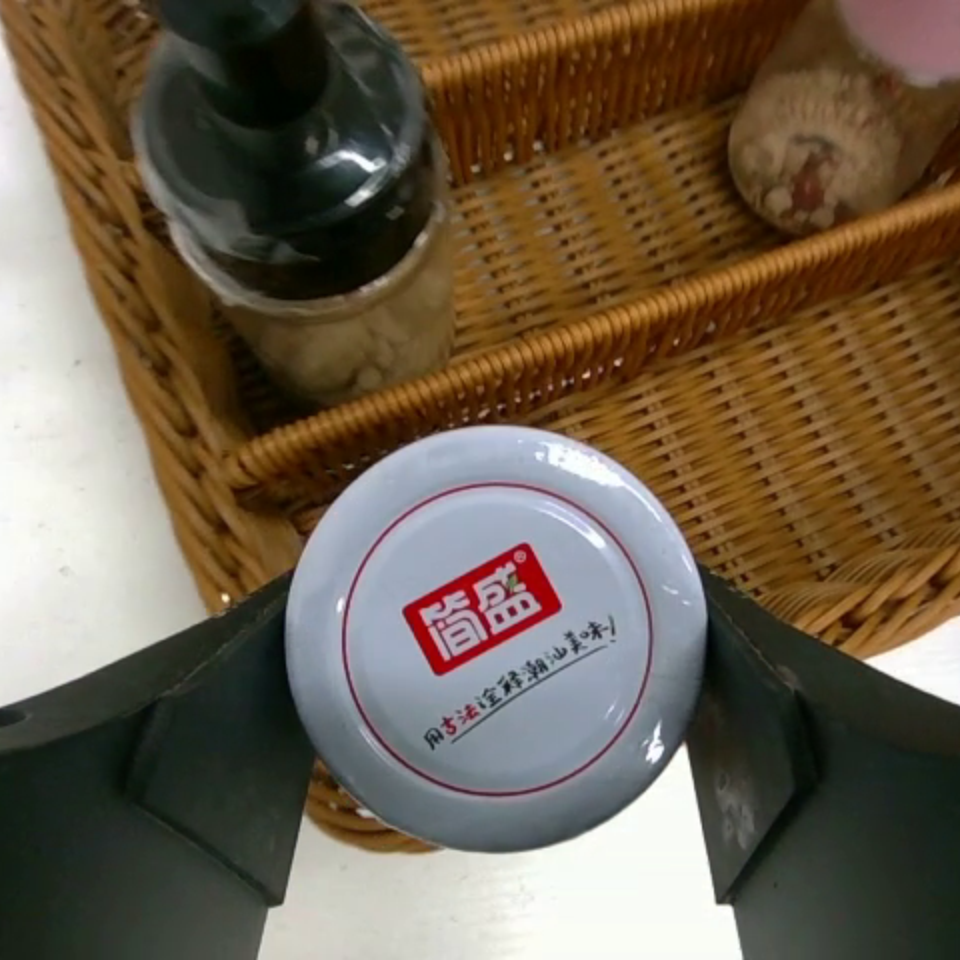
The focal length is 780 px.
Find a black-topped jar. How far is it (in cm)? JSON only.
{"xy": [291, 155], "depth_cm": 14.1}
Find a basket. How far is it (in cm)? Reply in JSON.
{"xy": [887, 415], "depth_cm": 26.4}
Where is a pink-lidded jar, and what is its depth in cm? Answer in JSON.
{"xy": [865, 89], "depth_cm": 20.8}
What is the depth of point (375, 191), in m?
0.15
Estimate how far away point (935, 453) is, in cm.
26.3
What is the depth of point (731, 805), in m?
0.11
